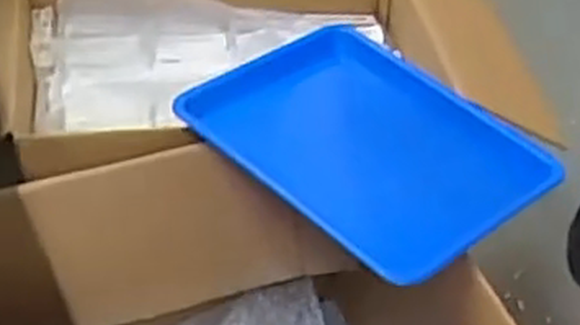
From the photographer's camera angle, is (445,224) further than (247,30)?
No

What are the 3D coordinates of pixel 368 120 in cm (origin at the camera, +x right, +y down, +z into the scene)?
(8.2, -4.4, 94.9)

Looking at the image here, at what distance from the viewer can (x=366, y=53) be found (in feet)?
3.37

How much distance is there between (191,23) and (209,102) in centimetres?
33.7

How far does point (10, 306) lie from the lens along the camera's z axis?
35.47 inches

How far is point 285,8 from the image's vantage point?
1288 mm

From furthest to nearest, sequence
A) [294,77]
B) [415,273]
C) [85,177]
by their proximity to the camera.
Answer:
[294,77], [85,177], [415,273]

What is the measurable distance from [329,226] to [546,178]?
23.3 centimetres

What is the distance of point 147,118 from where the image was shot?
1.12 meters

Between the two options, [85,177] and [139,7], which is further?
[139,7]

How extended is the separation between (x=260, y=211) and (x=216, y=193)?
53 millimetres

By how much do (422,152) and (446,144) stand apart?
31mm

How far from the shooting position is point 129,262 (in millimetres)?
935

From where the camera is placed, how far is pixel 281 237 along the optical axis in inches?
38.30

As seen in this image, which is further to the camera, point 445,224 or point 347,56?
point 347,56

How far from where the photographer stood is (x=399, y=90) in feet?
3.24

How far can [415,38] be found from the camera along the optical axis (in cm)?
185.9

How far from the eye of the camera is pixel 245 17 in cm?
125.0

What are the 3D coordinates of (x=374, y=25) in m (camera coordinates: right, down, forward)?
(0.119, -0.192, 1.276)

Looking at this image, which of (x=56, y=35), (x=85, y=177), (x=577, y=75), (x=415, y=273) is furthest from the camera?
(x=577, y=75)

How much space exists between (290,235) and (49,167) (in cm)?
25.6

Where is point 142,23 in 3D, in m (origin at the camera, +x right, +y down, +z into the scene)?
(-0.193, -0.183, 1.218)

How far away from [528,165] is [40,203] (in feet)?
1.57
